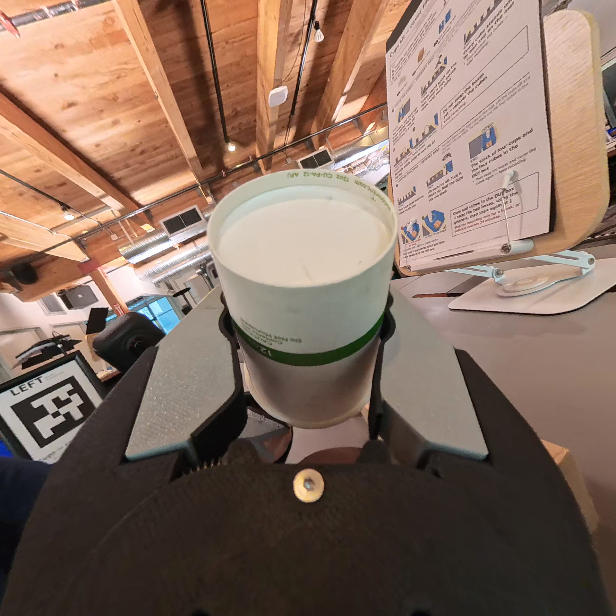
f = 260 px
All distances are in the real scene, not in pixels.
Euclidean point (281, 134)–point (187, 112): 6.5 ft
spatial distance point (98, 149) to point (95, 379): 11.9 ft
farther target (point (238, 311), point (37, 268)): point (37, 268)
d(point (238, 311), point (417, 120)): 1.8 ft
